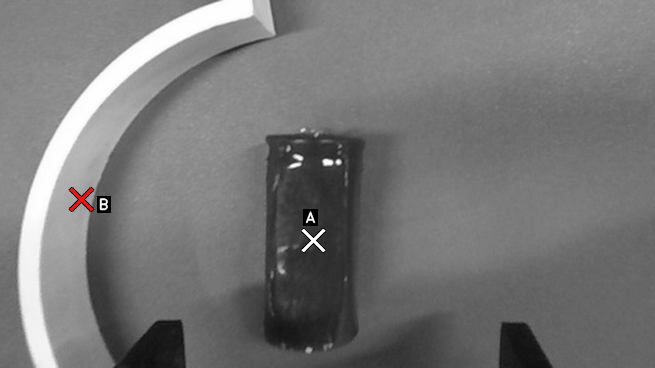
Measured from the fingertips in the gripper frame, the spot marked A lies 8mm to the left, 36mm up and 3mm back.
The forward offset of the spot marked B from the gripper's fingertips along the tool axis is 9mm.
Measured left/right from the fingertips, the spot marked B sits 83mm to the left.
